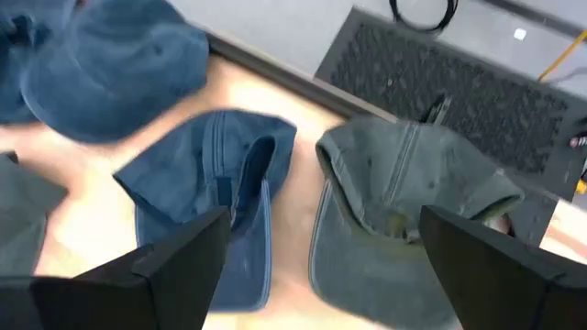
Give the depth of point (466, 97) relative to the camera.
I'd say 357 millimetres.

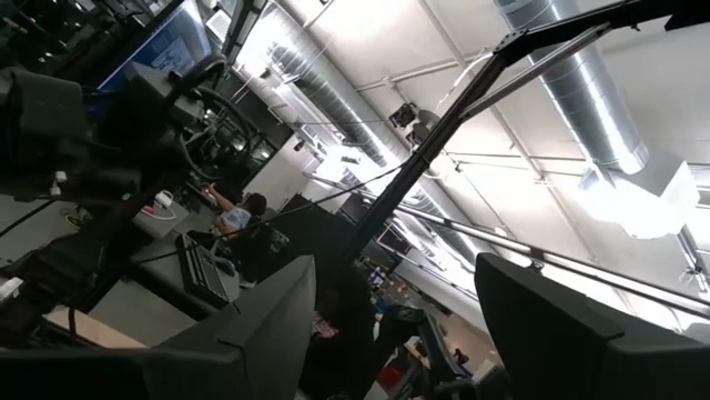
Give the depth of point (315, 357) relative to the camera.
I'd say 1675 millimetres.

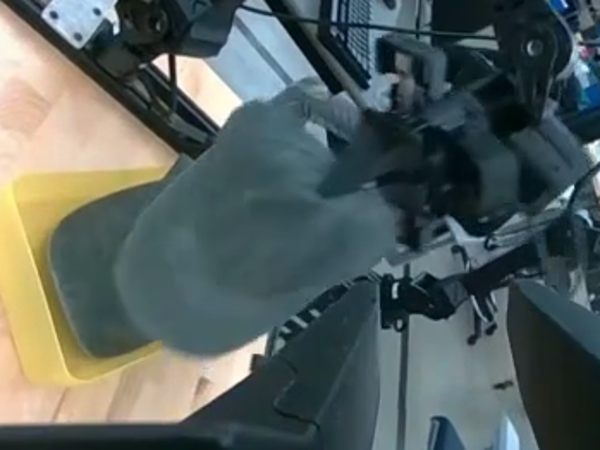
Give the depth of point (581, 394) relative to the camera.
I'd say 70 millimetres.

